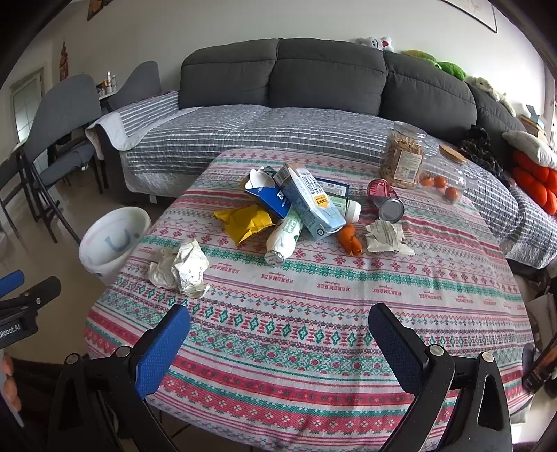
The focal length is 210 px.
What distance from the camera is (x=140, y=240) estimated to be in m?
0.33

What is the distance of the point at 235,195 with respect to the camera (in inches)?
15.81

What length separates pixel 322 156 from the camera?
0.53 m

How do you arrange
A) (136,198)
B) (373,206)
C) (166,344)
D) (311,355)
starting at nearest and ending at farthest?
(166,344)
(311,355)
(373,206)
(136,198)

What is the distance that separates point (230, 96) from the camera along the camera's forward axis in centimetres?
90.5

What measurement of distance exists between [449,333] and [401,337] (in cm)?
21.5

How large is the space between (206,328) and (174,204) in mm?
278

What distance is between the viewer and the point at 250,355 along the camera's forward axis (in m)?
0.19

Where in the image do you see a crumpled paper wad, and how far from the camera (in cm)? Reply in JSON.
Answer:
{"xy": [183, 269], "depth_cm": 21.5}

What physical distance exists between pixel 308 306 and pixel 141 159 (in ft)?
2.79

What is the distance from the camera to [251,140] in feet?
1.91

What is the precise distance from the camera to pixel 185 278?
0.715 ft

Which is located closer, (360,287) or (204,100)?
(360,287)

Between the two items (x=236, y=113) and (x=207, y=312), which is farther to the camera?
(x=236, y=113)

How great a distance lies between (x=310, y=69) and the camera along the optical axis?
77.1 centimetres

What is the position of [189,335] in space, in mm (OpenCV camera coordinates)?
(-98, 99, 204)

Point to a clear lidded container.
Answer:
(442,175)

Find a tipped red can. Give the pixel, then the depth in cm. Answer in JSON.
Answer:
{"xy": [386, 200], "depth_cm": 31.5}

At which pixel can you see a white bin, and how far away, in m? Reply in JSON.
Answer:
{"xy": [113, 239], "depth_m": 0.422}

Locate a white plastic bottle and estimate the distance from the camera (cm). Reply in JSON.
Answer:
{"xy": [284, 238], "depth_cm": 27.0}

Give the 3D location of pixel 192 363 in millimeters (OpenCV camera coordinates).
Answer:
(-89, 122, 181)

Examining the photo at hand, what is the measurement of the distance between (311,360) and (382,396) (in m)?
0.09

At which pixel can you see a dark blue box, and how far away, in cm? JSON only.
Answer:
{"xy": [268, 196], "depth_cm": 28.6}
